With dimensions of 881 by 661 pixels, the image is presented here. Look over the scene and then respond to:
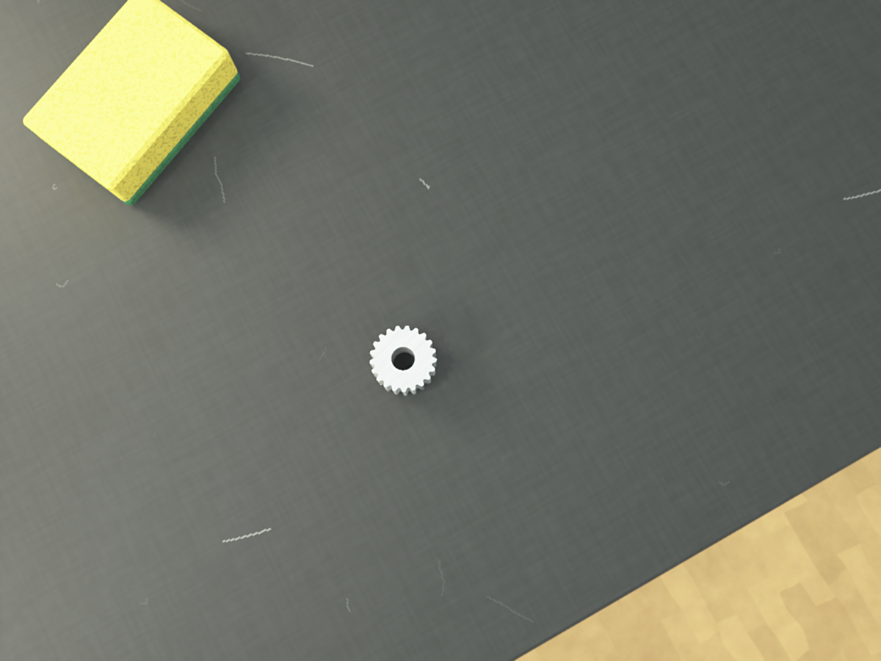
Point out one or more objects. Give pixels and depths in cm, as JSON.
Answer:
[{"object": "sponge", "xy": [134, 97], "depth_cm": 39.8}]

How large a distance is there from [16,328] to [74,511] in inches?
3.72

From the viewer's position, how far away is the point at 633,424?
0.402m

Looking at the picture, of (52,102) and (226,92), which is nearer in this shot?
(52,102)

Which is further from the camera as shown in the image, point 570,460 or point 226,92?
point 226,92

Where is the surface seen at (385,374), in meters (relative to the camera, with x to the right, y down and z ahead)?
(-0.026, 0.021, 0.386)

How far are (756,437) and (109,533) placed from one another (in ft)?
1.025

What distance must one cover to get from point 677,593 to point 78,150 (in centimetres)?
116.2

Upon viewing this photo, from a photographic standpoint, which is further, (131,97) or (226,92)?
(226,92)

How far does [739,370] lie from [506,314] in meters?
0.117

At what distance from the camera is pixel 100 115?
39.6 centimetres

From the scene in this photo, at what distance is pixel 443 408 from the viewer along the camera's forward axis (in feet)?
1.323

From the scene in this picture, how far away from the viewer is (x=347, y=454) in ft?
1.310

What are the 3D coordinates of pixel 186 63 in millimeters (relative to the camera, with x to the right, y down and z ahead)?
(-123, -129, 401)

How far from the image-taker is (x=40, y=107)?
15.62 inches

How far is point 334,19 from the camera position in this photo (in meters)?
0.435

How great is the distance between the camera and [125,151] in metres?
0.393

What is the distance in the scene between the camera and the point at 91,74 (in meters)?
0.400
